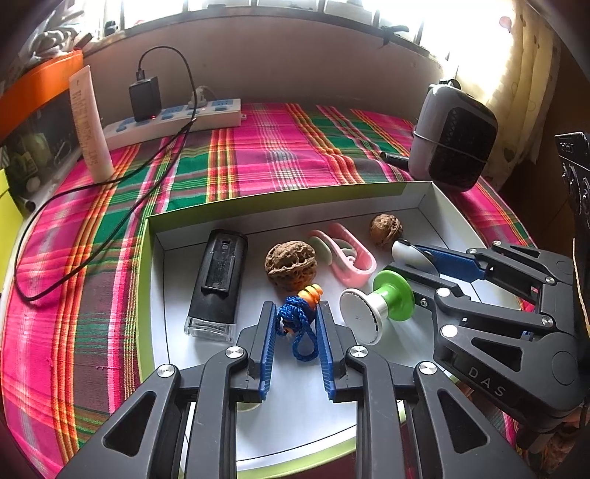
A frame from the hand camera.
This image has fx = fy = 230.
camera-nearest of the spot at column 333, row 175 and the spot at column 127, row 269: spot at column 127, row 269
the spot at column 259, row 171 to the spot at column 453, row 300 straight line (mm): 198
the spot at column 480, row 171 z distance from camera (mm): 208
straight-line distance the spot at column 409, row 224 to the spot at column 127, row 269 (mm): 238
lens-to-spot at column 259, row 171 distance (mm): 214
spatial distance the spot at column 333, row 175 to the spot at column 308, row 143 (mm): 79
